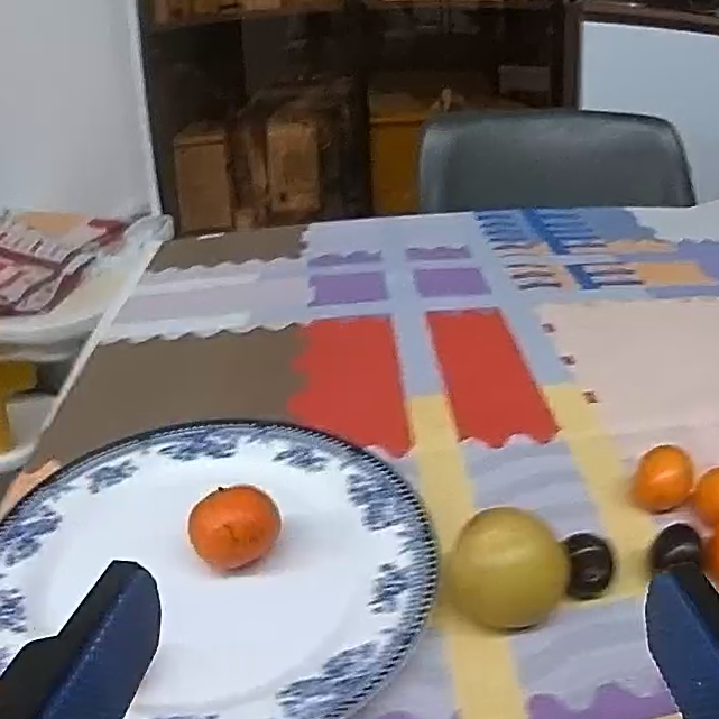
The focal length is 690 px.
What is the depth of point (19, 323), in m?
1.134
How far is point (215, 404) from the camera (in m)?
0.429
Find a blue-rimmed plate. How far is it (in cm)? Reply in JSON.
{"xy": [270, 652], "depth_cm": 25.8}
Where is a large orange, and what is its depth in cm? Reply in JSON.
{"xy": [663, 475], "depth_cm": 31.8}
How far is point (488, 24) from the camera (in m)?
1.376
